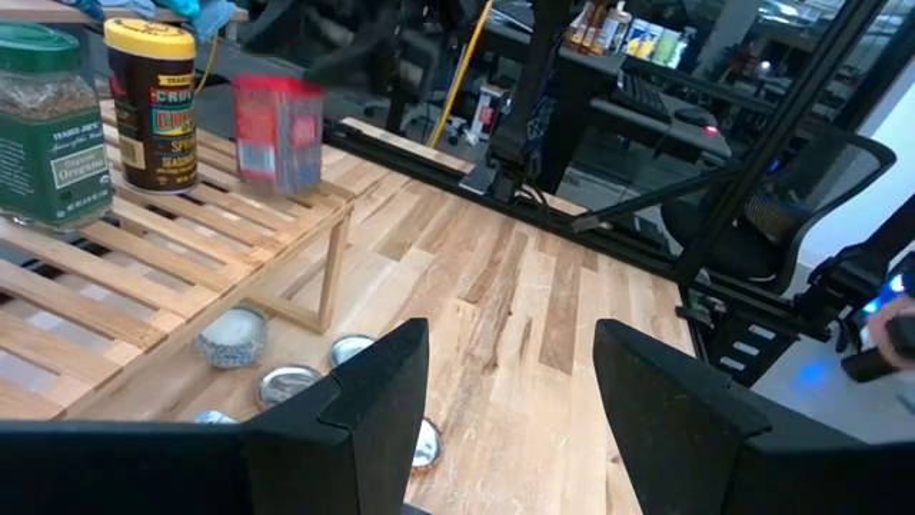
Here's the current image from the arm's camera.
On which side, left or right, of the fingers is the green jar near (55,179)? Left
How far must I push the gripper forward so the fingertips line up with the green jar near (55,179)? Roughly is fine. Around 16 cm
